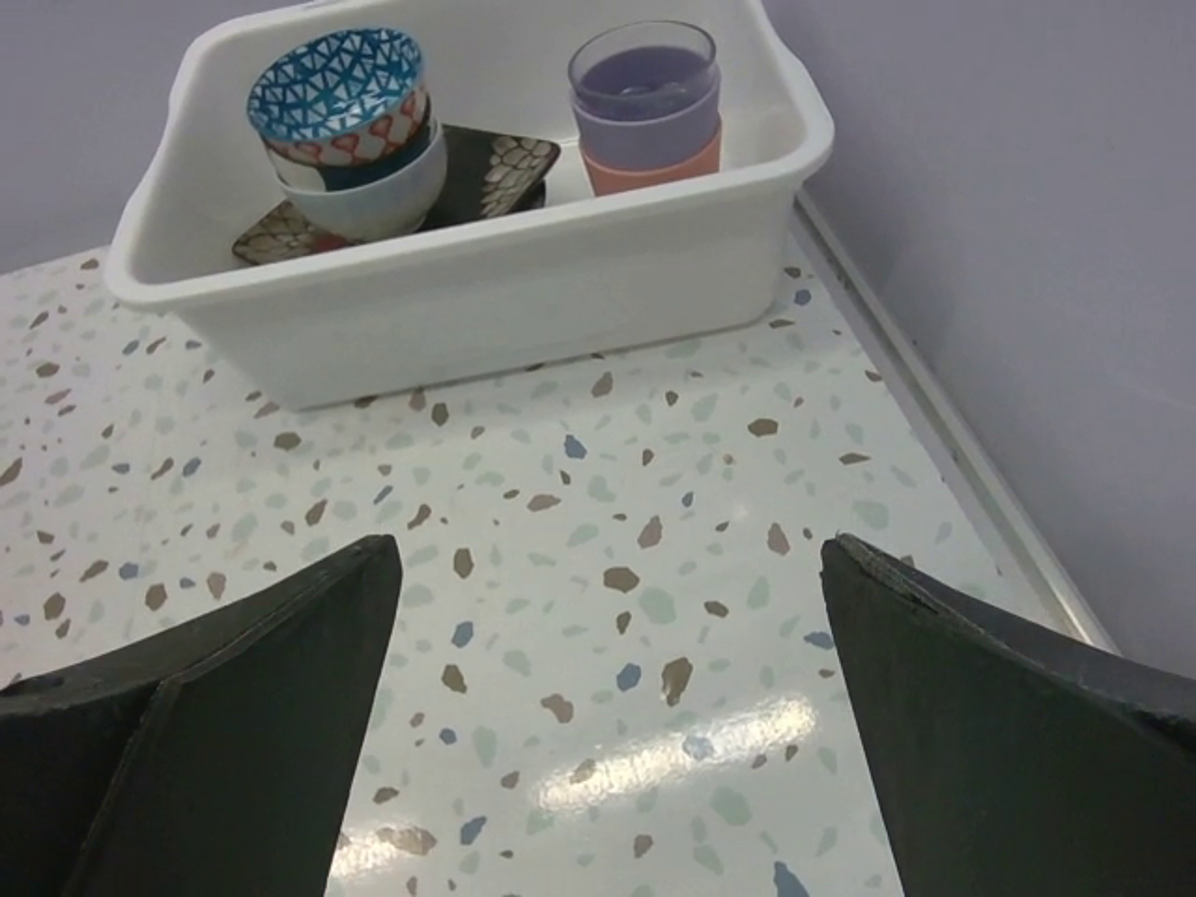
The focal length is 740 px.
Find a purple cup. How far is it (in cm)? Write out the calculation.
Pixel: (645, 79)
Edges: (572, 103), (719, 88)
Size in pixels = √((719 − 572)² + (103 − 88)²) = 148 px
True size ≈ 8.4 cm
Distance = focal length × true size ÷ size in pixels = 740 × 8.4 ÷ 148 = 42.0 cm
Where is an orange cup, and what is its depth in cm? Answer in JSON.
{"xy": [683, 169], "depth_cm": 42.4}
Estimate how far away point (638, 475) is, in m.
0.466
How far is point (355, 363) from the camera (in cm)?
48.5
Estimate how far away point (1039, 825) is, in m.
0.073
